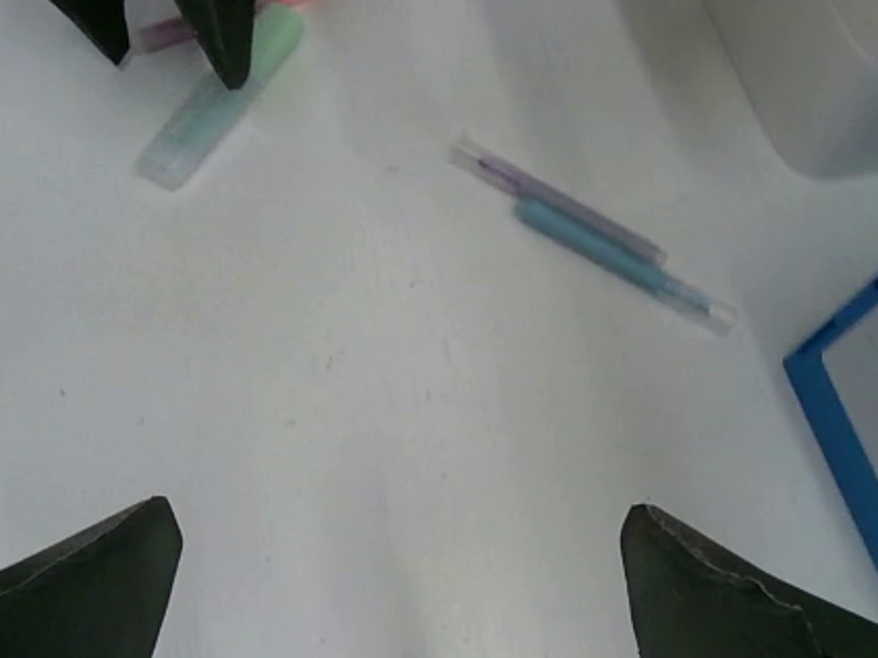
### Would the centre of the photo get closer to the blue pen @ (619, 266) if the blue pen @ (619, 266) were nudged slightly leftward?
Yes.

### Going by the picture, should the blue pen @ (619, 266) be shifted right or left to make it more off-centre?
Right.

